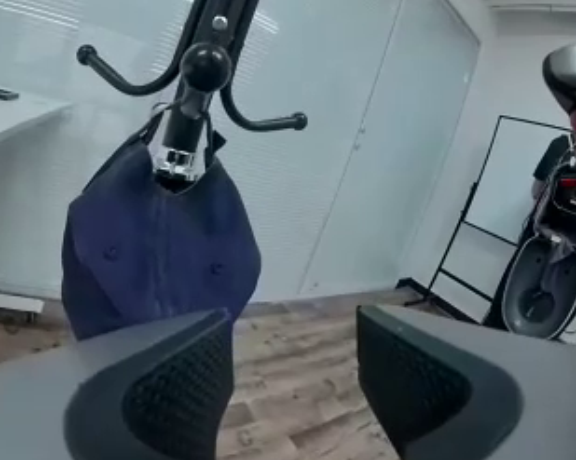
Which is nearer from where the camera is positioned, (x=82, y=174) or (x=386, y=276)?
(x=82, y=174)

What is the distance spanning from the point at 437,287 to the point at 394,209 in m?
0.817

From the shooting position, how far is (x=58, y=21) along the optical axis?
0.668 m

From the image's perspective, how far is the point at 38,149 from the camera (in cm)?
85.0

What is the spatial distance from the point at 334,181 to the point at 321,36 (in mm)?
818

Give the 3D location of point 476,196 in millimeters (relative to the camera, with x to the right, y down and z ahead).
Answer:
(1403, -204, 1848)

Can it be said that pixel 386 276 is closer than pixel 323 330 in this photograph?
No

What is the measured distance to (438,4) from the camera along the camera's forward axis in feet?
4.505

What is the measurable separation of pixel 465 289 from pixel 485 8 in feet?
7.764

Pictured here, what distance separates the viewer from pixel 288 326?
1.620m

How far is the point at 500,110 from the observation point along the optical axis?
1.775m

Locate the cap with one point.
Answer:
(159, 246)

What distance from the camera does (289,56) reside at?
1151 millimetres

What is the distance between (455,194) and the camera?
6.830ft

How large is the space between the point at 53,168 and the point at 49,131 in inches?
5.83

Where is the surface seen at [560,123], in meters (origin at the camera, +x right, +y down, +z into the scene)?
(2.018, -0.685, 1.461)

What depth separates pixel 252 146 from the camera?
4.211 ft

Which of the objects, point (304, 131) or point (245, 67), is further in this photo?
point (304, 131)
